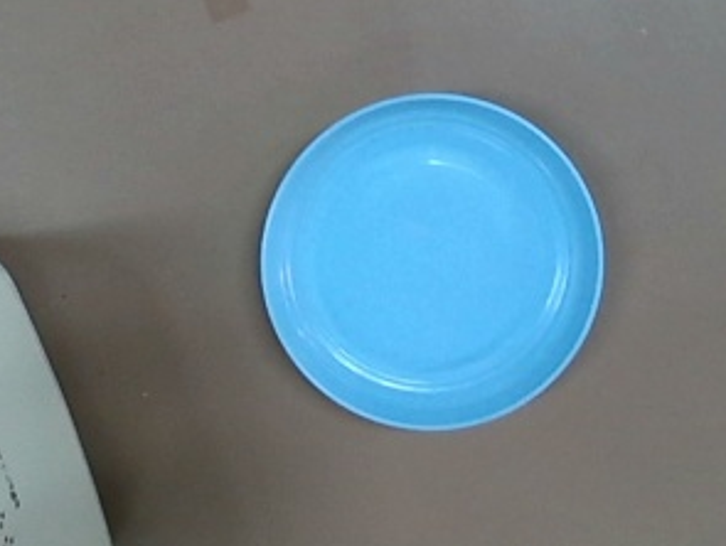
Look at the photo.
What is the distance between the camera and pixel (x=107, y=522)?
23.9 inches
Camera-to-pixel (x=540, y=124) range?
22.5 inches
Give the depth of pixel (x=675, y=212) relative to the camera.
22.9 inches
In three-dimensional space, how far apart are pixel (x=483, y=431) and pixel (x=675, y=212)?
6.9 inches
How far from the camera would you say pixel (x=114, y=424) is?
23.5 inches
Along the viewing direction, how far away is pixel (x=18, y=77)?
22.0 inches
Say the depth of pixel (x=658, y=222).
22.9 inches
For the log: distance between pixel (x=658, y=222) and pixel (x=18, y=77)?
15.5 inches
